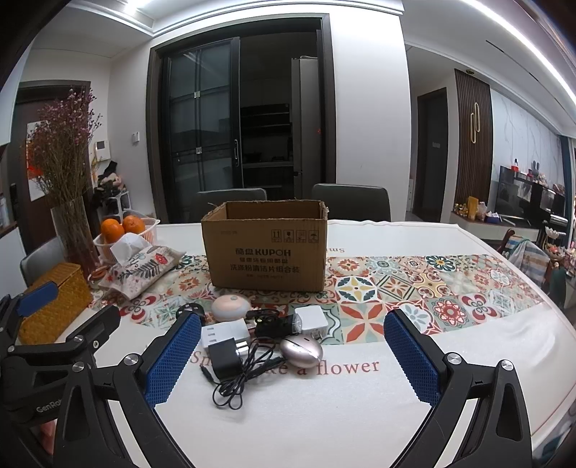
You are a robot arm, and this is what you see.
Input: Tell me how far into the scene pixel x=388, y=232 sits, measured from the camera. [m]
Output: 0.714
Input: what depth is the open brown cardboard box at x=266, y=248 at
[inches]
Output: 15.4
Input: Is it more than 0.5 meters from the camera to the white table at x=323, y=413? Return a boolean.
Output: false
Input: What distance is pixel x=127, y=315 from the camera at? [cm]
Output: 34.9
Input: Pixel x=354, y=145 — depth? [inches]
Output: 56.2
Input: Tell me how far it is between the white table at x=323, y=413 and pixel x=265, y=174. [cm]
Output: 351.4
